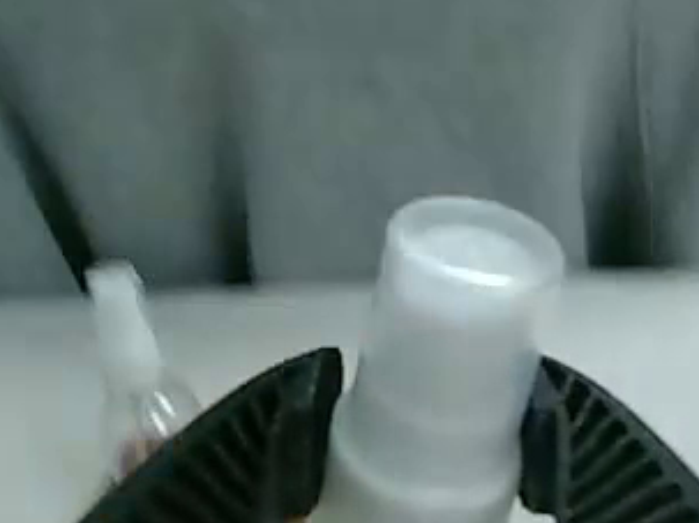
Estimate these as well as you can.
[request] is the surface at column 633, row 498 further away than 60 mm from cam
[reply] yep
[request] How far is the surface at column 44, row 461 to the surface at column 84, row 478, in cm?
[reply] Just about 2.4 cm.
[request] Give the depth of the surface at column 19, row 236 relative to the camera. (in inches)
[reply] Around 24.9 in.
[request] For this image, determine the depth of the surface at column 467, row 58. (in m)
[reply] 0.541 m, roughly.
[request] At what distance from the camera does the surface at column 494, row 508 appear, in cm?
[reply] 13.5 cm from the camera.
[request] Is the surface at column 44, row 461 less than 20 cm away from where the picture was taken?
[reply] nope
